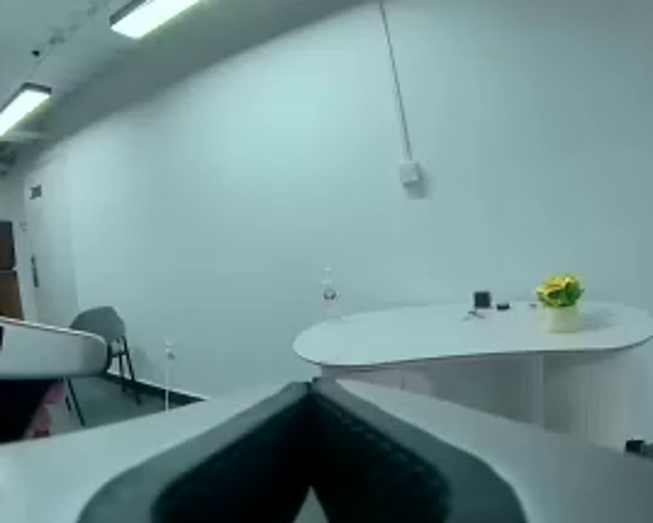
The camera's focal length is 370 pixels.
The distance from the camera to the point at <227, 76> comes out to 184 cm.
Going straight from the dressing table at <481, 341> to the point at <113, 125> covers 271 cm.
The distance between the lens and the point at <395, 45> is 143 cm.
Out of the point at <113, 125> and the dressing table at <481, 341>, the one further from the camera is the point at <113, 125>.
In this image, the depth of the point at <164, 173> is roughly 215 cm.
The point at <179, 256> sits 219 cm from the camera.
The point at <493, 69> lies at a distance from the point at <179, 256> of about 198 cm.
